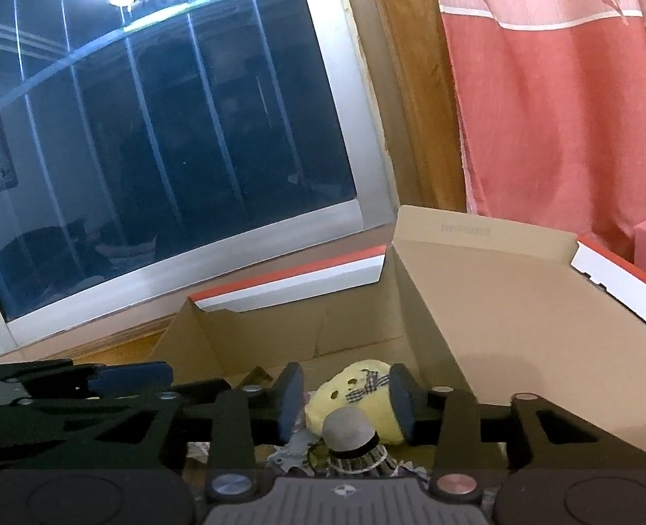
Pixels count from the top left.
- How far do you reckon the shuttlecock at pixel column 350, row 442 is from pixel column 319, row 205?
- 16 inches.
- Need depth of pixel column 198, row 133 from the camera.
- 19 inches.
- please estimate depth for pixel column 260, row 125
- 20 inches.
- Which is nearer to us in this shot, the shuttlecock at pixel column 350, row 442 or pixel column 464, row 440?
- Pixel column 464, row 440.
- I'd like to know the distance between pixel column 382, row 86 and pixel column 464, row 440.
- 19 inches.
